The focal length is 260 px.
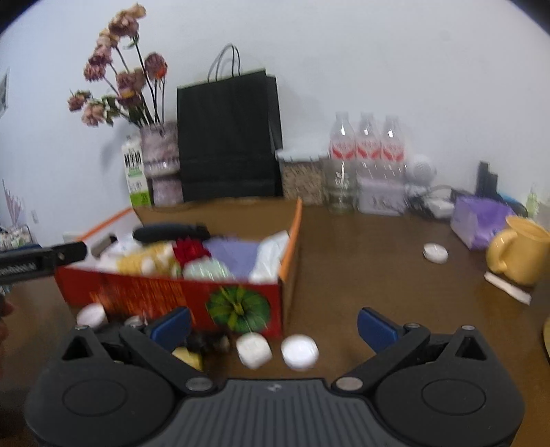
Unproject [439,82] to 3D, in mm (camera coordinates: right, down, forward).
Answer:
(432, -439, 464)

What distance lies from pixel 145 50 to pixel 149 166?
441mm

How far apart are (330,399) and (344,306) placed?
234 mm

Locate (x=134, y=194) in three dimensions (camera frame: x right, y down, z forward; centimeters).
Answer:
(-44.9, -17.1, 71.1)

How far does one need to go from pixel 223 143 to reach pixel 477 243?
0.59 metres

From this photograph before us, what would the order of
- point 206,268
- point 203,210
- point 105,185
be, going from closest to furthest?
point 206,268
point 203,210
point 105,185

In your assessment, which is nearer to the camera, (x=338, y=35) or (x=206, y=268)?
(x=206, y=268)

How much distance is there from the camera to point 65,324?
249mm

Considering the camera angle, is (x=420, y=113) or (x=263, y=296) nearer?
(x=263, y=296)

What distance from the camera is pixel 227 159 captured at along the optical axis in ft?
1.94

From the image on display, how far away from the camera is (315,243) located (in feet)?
1.37

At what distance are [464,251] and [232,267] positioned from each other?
1.274ft

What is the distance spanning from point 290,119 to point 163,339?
25.63 inches

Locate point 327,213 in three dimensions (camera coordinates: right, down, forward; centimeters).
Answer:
(11.3, -7.7, 55.0)

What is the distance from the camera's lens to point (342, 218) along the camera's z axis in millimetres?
516

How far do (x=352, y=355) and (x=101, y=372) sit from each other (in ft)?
0.69

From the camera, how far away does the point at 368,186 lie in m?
0.53

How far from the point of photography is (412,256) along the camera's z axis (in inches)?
14.08

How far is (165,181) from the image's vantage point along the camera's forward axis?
660mm

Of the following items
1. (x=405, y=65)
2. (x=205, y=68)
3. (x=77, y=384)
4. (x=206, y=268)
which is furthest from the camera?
(x=205, y=68)

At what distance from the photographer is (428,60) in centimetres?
44.3

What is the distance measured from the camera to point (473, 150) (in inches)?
20.34
